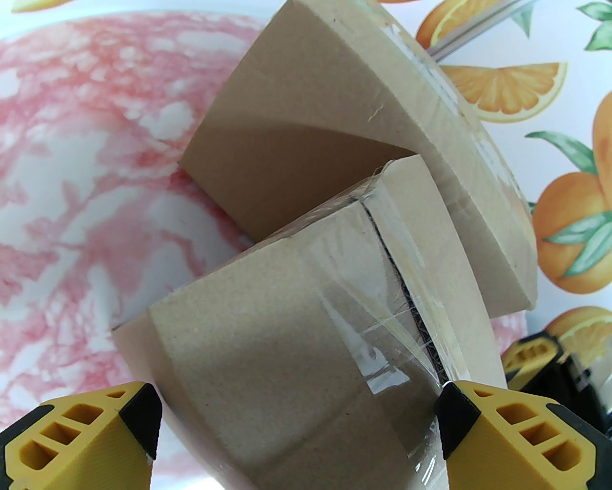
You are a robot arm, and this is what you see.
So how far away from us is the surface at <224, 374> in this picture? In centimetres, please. 6.5 centimetres
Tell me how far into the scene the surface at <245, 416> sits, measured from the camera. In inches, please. 2.5 inches
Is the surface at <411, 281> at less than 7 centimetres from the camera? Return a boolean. False
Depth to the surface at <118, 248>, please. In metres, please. 0.203 metres
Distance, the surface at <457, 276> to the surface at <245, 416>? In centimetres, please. 9.8 centimetres
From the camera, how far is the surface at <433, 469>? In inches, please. 3.3 inches
